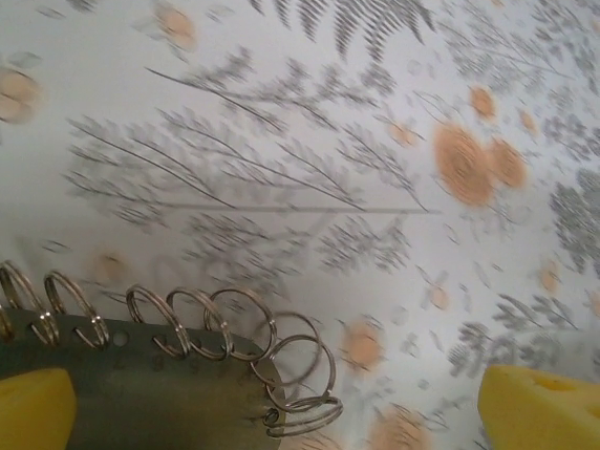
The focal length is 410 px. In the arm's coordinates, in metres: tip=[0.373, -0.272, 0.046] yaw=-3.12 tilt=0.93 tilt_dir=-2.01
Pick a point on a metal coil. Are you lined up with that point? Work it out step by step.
Metal coil: pixel (323, 408)
Spot straight below the gripper: (229, 386)
Gap right in the picture: about 0.036 m
Gap up in the picture: about -0.007 m
Picture right, in the arm's axes = (cos(yaw), sin(yaw)) = (cos(-3.12), sin(-3.12)) = (-1.000, -0.022)
Picture up, in the arm's axes = (-sin(yaw), cos(yaw)) = (0.022, -1.000)
Move = gap right * picture right + gap up * picture up = 0.036 * (-1.000, -0.022) + (-0.007) * (0.022, -1.000) = (-0.036, 0.006) m
Target = tip + move = (0.373, -0.272) + (-0.036, 0.006) = (0.337, -0.266) m
Length of the move = sqrt((-0.036)^2 + 0.006^2) = 0.036 m
Lined up (within 0.02 m)? 0.036 >= 0.02, so no
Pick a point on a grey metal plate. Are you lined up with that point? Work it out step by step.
Grey metal plate: pixel (163, 420)
Spot straight below the gripper: (229, 386)
Gap right in the picture: about -0.017 m
Gap up in the picture: about -0.008 m
Picture right, in the arm's axes = (cos(yaw), sin(yaw)) = (cos(-3.12), sin(-3.12)) = (-1.000, -0.022)
Picture up, in the arm's axes = (-sin(yaw), cos(yaw)) = (0.022, -1.000)
Move = gap right * picture right + gap up * picture up = -0.017 * (-1.000, -0.022) + (-0.008) * (0.022, -1.000) = (0.017, 0.008) m
Target = tip + move = (0.373, -0.272) + (0.017, 0.008) = (0.390, -0.264) m
Length of the move = sqrt(0.017^2 + 0.008^2) = 0.019 m
Lined up (within 0.02 m)? 0.019 < 0.02, so yes
